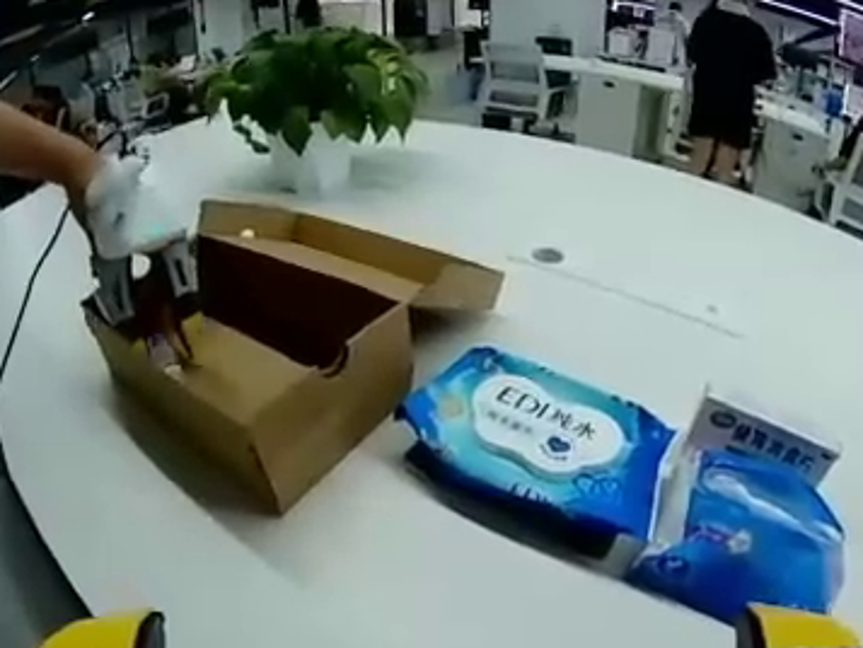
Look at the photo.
Approaching the potted green plant to sweep it apart from the blue wet-wipe pack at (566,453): come at it from the right or left, in camera terms?
(a) right (b) left

(a)

A cursor meant for the blue wet-wipe pack was placed on the potted green plant by mistake. Which direction, as seen in this photo, corrects it: right or left?
(a) left (b) right

(b)

Sorting by position in the frame with the lowest in the image listed first, which of the blue wet-wipe pack or the potted green plant comes first?
(a) the potted green plant (b) the blue wet-wipe pack

(b)

Which statement about distance from the camera is true: the potted green plant is nearer or the blue wet-wipe pack is nearer?
(a) the potted green plant is nearer (b) the blue wet-wipe pack is nearer

(b)

